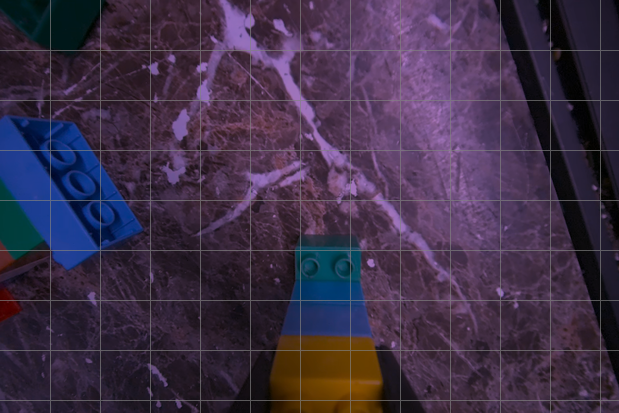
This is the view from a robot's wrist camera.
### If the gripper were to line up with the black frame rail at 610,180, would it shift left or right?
Right, I think.

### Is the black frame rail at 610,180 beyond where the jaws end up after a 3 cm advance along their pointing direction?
Yes

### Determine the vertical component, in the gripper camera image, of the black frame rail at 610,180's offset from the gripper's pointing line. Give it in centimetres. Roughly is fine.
About 4 cm up.

